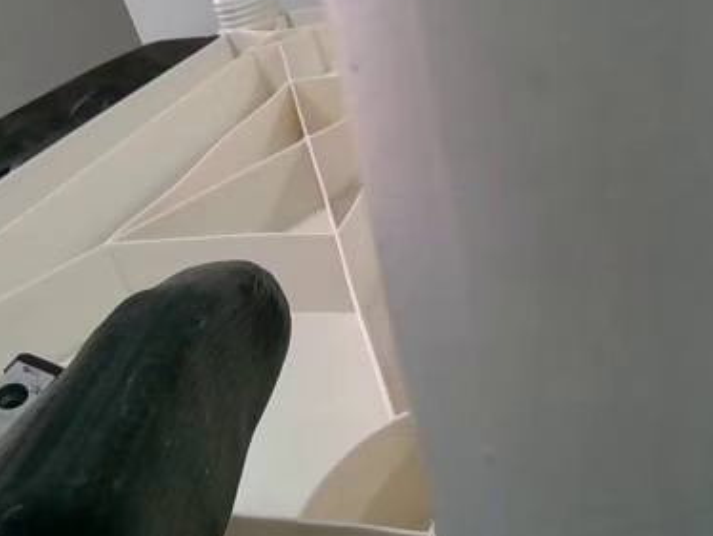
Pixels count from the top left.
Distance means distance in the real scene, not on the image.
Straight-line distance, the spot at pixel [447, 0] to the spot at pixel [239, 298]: 43 mm.
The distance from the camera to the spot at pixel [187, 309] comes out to 79 mm.
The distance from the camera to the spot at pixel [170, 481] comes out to 66 mm.
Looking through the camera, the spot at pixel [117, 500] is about 61 mm away.
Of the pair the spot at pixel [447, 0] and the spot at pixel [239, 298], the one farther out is the spot at pixel [239, 298].
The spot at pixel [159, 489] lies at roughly 65 mm from the camera.
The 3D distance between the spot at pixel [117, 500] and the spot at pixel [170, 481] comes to 6 mm.
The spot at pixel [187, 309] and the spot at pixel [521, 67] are 42 mm apart.
